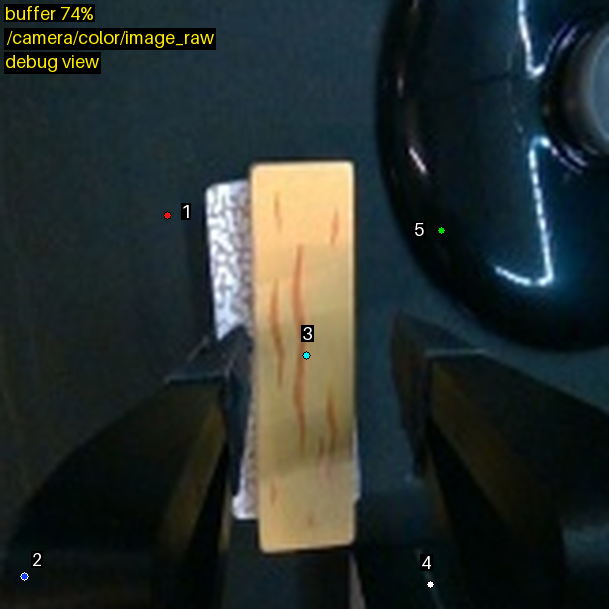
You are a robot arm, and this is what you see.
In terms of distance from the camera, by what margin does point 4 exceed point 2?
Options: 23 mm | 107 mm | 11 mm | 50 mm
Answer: 107 mm
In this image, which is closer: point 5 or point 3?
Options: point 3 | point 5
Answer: point 3
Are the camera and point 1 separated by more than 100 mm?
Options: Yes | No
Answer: Yes
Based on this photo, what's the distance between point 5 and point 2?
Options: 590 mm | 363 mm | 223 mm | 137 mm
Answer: 137 mm
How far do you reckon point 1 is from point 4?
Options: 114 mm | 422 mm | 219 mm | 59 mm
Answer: 114 mm
